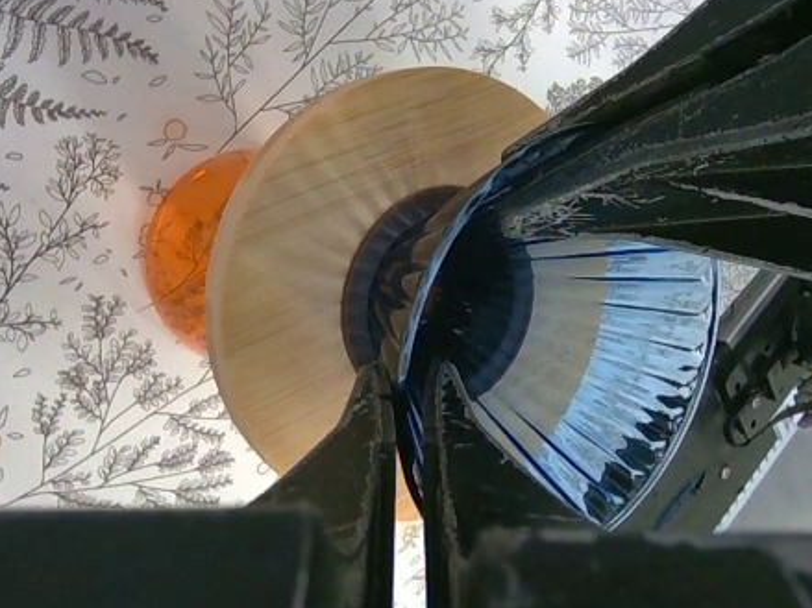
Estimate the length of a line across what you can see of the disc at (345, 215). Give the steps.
Physical size: about 9.5 cm
Endpoints: (223, 396), (447, 68)
Size in pixels = sqrt((447 - 223)^2 + (396 - 68)^2) = 397 px
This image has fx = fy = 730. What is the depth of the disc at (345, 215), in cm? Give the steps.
Distance from the camera = focal length * physical size / size in pixels = 730 * 9.5 / 397 = 17.5 cm
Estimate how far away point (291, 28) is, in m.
0.301
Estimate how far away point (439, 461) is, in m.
0.094
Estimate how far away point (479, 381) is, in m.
0.200
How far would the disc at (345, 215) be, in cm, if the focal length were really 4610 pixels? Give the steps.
Distance from the camera = focal length * physical size / size in pixels = 4610 * 9.5 / 397 = 110.3 cm
